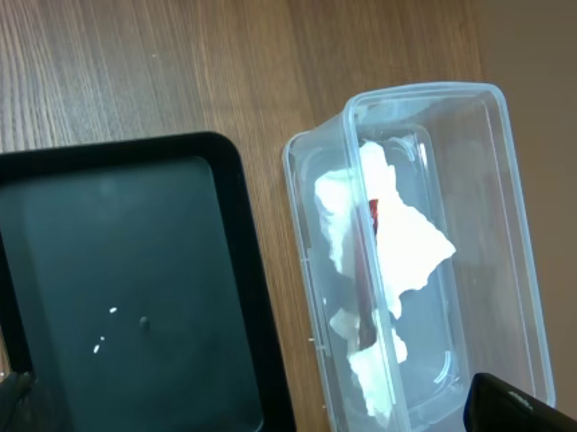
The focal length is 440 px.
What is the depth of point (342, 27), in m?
0.450
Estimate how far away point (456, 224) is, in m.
0.468
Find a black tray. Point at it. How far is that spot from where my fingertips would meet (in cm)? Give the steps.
Where the fingertips would meet: pixel (253, 396), depth: about 9.5 cm
Black tray: pixel (130, 309), depth: about 34.2 cm
Ahead = object depth - fingertip depth = 34.2 - 9.5 = 24.7 cm
Right of the fingertips: about -9.9 cm
Down from the fingertips: about 1.9 cm
Distance = sqrt(ahead^2 + right^2 + down^2) = sqrt(24.7^2 + (-9.9)^2 + 1.9^2) = 26.7 cm
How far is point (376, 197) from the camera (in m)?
0.424
